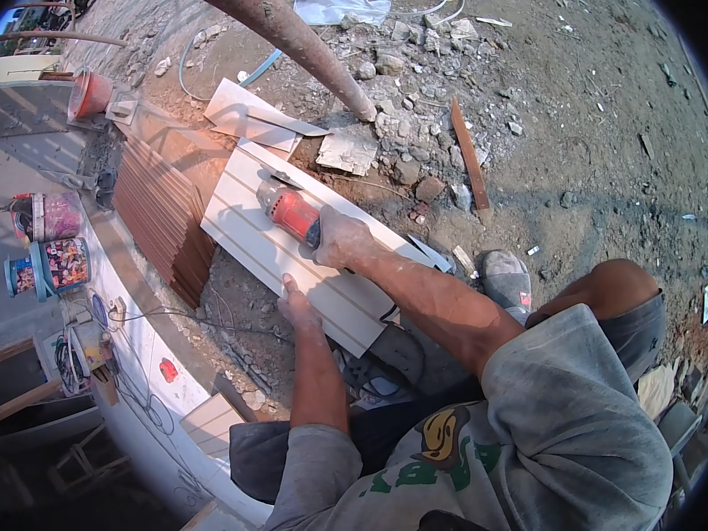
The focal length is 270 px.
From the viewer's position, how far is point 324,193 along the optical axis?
50.2 centimetres

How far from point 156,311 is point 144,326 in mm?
82

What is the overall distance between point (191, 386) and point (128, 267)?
618 millimetres

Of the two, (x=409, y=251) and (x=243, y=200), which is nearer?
(x=409, y=251)

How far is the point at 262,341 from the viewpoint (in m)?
0.743

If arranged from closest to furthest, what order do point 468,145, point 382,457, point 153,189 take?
point 382,457
point 468,145
point 153,189

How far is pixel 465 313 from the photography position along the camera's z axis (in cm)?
26.3

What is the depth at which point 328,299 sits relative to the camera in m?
0.539

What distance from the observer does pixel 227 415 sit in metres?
0.708

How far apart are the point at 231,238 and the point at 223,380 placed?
0.562 m

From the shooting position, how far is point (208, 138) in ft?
2.227

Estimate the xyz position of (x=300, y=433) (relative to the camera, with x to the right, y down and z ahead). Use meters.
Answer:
(-0.069, 0.228, 0.315)

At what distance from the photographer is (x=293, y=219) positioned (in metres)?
0.458

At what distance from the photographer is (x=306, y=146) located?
1.925ft

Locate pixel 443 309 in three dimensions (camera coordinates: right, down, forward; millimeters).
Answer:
(97, 47, 282)

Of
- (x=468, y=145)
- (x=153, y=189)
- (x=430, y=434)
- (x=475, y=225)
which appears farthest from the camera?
(x=153, y=189)

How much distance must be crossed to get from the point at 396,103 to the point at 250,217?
41.7cm

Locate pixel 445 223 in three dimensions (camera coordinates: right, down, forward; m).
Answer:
(0.194, -0.089, 0.550)

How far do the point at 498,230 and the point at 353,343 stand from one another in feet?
1.295

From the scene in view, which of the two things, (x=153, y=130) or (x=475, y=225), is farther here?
(x=153, y=130)

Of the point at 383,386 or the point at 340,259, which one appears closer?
the point at 340,259

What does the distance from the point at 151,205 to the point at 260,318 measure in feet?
1.542

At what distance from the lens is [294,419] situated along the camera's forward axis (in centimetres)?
34.1
